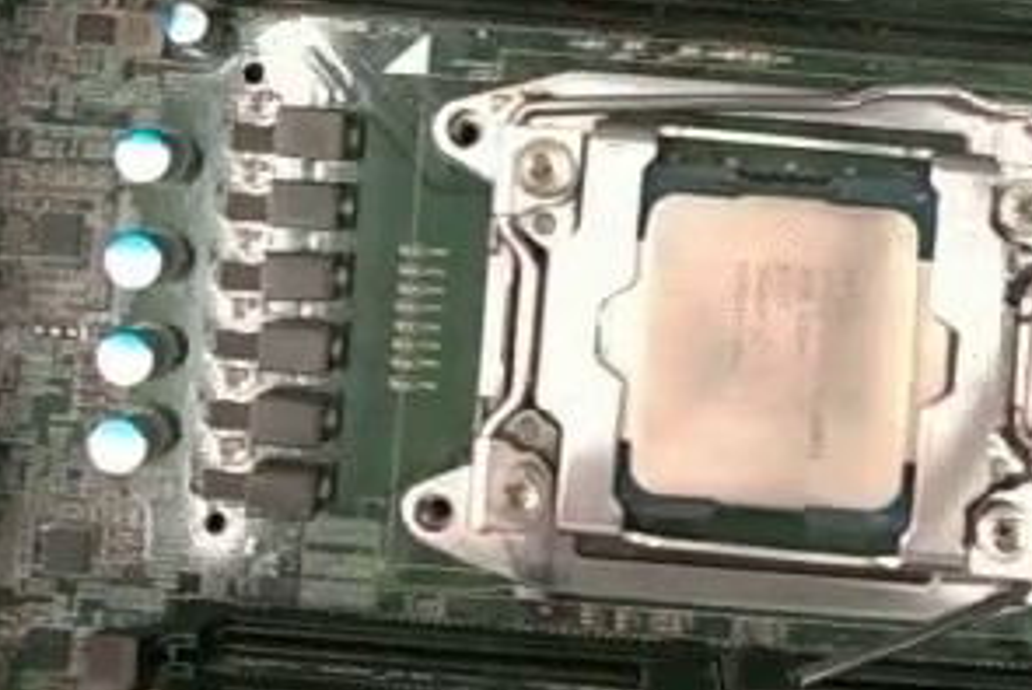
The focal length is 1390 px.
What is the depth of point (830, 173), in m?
0.201
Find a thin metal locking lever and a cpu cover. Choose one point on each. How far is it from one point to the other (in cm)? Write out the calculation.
Thin metal locking lever: at (935, 625), depth: about 20.0 cm
Cpu cover: at (1030, 373), depth: about 19.8 cm
Difference in the image plane: about 3.9 cm
Depth difference = 20.0 - 19.8 = 0.2 cm
Straight-line distance = sqrt(difference in the image plane^2 + depth difference^2) = sqrt(3.9^2 + 0.2^2) = 3.9 cm
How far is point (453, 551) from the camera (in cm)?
20.1
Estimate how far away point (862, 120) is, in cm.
20.3
